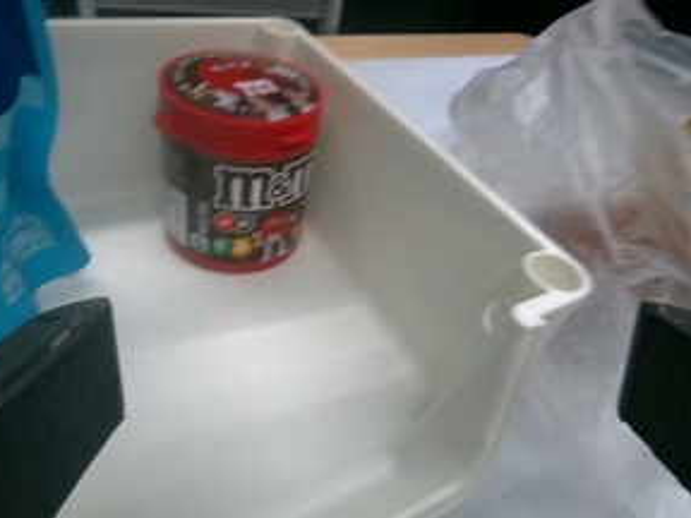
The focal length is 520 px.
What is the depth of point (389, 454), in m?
0.184
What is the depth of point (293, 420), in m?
0.188
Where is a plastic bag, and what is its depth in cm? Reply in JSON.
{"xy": [574, 140], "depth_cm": 17.1}
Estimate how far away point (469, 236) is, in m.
0.175
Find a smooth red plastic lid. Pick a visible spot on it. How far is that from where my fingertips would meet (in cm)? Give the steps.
Where the fingertips would meet: at (364, 322), depth ≈ 11.4 cm
Smooth red plastic lid: at (238, 109), depth ≈ 18.6 cm
Forward = object depth − fingertip depth = 18.6 − 11.4 = 7.2 cm
Right of the fingertips ≈ -3.9 cm
Down from the fingertips ≈ -7.2 cm
Distance = √(forward² + right² + down²) = √(7.2² + (-3.9)² + (-7.2)²) = 10.9 cm
